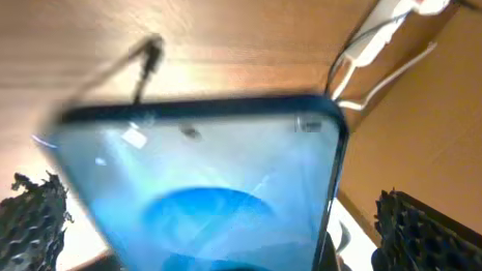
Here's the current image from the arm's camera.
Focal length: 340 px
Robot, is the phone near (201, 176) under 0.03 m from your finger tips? Yes
